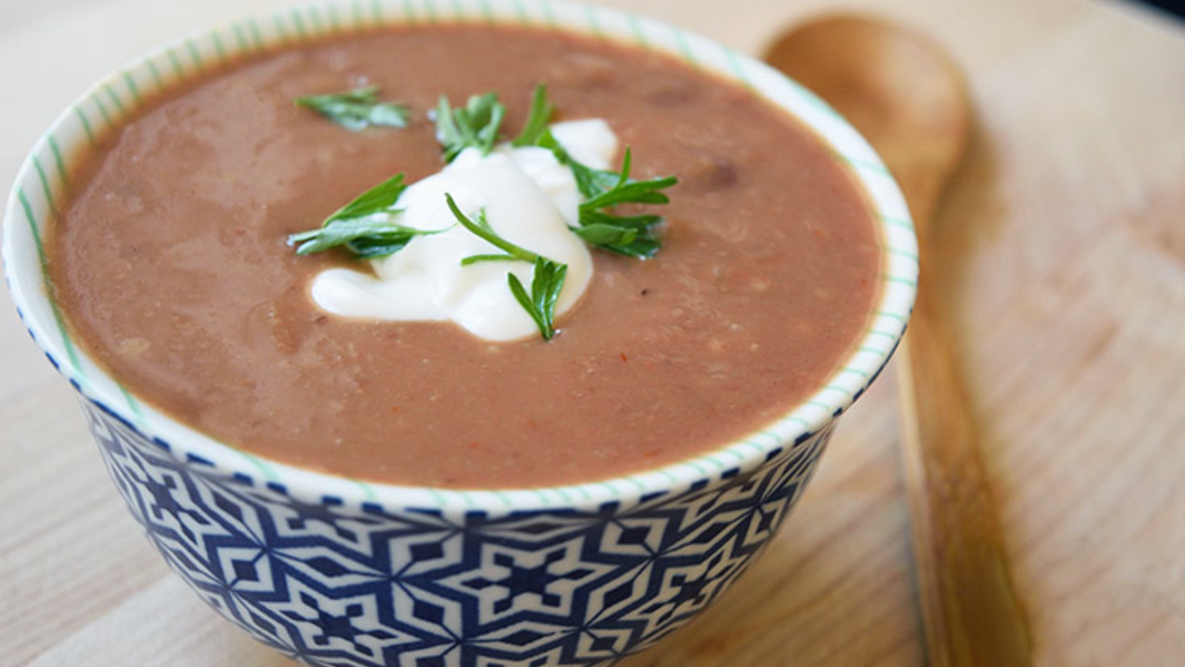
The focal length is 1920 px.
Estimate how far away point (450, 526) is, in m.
0.21
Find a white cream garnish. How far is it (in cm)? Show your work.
Location: (511, 214)
Edge pixels: (335, 313), (615, 152)
Size in pixels = √((615 - 335)² + (313 - 152)²) = 323 px
Physical size ≈ 4.2 cm
Distance = focal length × physical size / size in pixels = 1920 × 4.2 / 323 = 25.0 cm
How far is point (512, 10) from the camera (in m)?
0.32
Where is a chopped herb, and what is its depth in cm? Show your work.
Location: (363, 226)
Edge pixels: (289, 244), (442, 229)
Size in pixels = √((442 - 289)² + (244 - 229)²) = 154 px
Physical size ≈ 2.0 cm
Distance = focal length × physical size / size in pixels = 1920 × 2.0 / 154 = 24.9 cm
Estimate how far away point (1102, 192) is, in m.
0.37
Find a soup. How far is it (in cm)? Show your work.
Location: (450, 387)
Edge pixels: (47, 250), (877, 280)
Size in pixels = √((877 - 47)² + (280 - 250)²) = 831 px
Physical size ≈ 10.8 cm
Distance = focal length × physical size / size in pixels = 1920 × 10.8 / 831 = 25.0 cm
